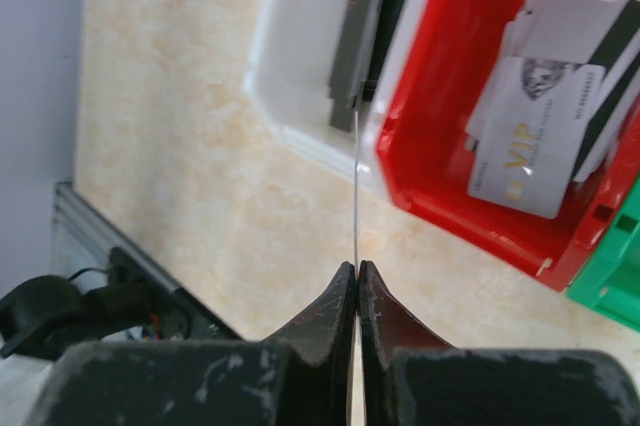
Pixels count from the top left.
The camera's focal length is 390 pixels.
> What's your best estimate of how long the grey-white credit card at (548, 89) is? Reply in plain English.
Probably 8.6 cm.
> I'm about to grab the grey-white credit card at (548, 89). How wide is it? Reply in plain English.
Just about 5.2 cm.
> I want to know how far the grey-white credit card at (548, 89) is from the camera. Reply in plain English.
21.5 cm or so.
